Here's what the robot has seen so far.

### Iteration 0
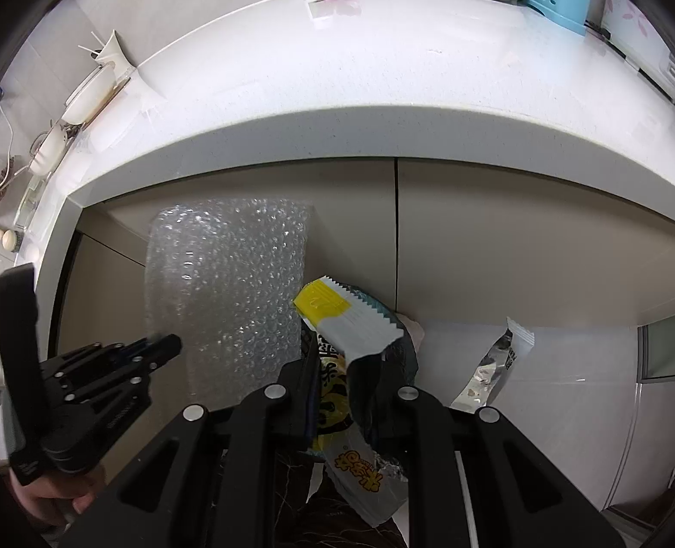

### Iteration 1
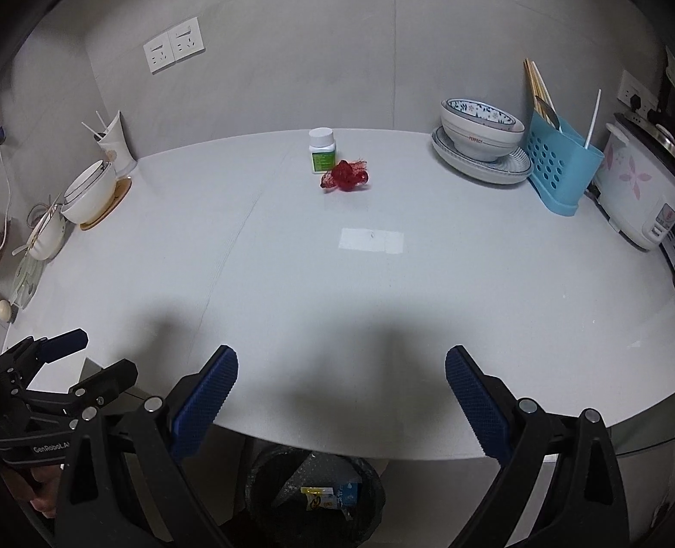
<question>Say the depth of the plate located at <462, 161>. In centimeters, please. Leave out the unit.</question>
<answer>33.8</answer>
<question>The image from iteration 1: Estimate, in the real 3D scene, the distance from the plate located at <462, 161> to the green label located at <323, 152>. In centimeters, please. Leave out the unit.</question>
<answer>20.8</answer>
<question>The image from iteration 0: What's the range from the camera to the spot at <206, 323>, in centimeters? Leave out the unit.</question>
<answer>20.2</answer>
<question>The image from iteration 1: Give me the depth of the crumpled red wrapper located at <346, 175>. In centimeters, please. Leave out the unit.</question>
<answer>34.1</answer>
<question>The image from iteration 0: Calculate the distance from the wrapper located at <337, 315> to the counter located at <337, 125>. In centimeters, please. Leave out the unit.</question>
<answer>9.4</answer>
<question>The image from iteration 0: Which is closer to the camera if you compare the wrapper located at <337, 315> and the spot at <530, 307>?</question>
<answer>wrapper located at <337, 315></answer>
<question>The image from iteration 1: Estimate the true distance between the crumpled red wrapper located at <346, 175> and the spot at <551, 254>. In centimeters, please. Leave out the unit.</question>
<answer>30.4</answer>
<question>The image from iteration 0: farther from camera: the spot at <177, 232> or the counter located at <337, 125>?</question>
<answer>spot at <177, 232></answer>
